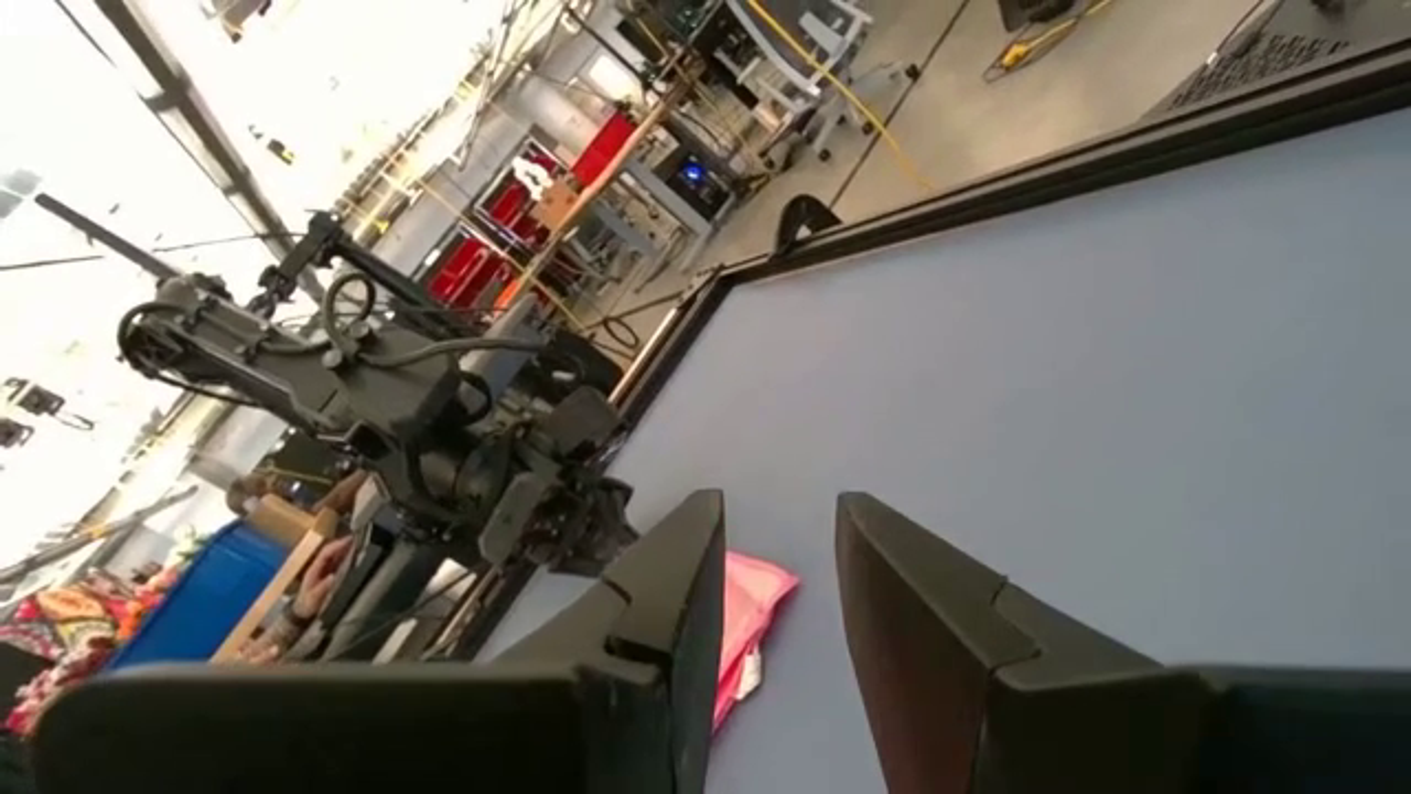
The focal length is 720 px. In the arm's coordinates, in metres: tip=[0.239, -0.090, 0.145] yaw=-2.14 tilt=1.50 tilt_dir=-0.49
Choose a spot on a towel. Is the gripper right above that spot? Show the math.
Towel: at (741, 607)
Where the gripper would land: below the picture
Error right in the picture ≈ -0.140 m
Error up in the picture ≈ 0.188 m
Picture right, in the arm's axes = (cos(yaw), sin(yaw)) = (cos(-2.14), sin(-2.14)) = (-0.539, -0.842)
Picture up, in the arm's axes = (-sin(yaw), cos(yaw)) = (0.842, -0.539)
Move = error right × picture right + error up × picture up = -0.140 × (-0.539, -0.842) + 0.188 × (0.842, -0.539) = (0.234, 0.017) m
Goal = tip + move = (0.239, -0.090) + (0.234, 0.017) = (0.473, -0.073) m
Length of the move = √(0.234² + 0.017²) = 0.235 m
Lined up (within 0.02 m)? 0.235 ≥ 0.02, so no
